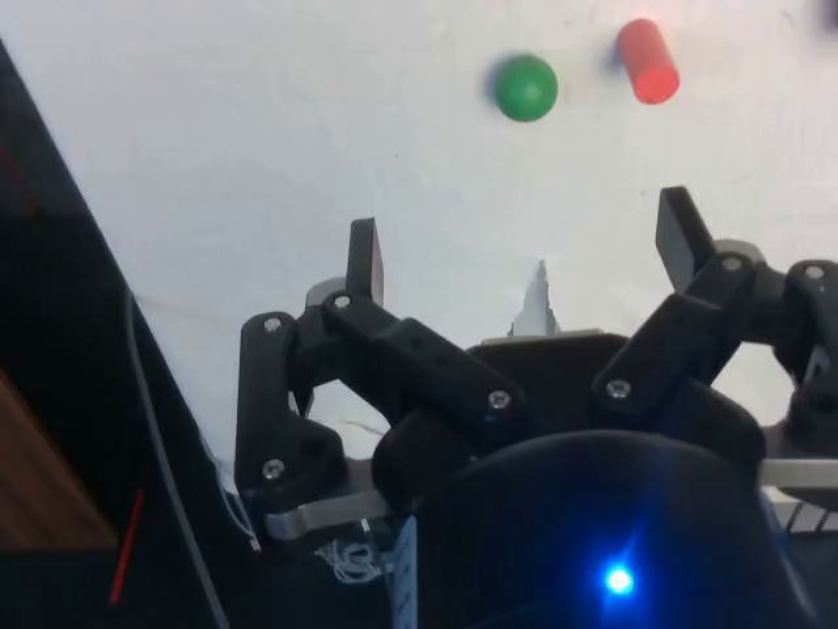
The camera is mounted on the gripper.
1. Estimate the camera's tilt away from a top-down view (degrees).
47 deg
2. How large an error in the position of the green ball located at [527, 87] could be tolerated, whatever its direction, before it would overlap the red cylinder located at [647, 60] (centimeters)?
4.3 cm
